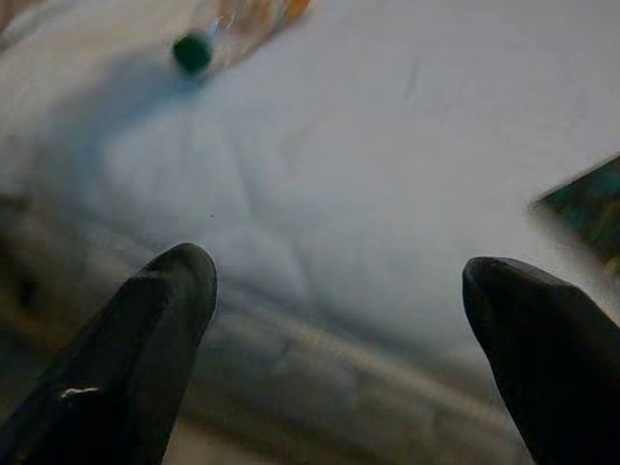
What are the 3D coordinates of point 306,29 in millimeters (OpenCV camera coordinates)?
(-4, -201, 405)

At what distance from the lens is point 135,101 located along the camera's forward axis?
329mm

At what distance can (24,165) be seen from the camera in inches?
12.73

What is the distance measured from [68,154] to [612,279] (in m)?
0.396

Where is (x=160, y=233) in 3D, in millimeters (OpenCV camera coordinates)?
(-114, 1, 314)

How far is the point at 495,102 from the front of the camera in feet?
1.192

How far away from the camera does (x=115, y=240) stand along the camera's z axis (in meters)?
0.334

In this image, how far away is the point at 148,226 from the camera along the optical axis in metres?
0.315

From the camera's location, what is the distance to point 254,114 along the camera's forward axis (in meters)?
0.332

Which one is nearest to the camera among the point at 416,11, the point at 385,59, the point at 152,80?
the point at 152,80

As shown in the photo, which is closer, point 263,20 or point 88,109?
point 88,109

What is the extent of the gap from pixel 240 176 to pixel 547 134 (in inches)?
10.03

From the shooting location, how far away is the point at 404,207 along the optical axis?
0.297 m

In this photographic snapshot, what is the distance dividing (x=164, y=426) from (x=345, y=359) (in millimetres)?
263

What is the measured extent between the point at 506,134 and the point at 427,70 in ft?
0.326

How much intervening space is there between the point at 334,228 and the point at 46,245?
0.270 meters

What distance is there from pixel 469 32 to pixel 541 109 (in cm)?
13.0

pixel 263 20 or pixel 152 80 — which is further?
pixel 263 20

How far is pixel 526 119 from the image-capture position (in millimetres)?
353

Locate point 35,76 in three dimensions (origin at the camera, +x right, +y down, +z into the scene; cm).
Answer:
(-22.5, -12.8, 33.5)

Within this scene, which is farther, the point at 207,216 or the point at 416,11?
the point at 416,11

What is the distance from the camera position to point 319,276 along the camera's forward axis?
0.293 meters

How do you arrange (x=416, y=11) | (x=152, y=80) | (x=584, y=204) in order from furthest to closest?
(x=416, y=11), (x=152, y=80), (x=584, y=204)
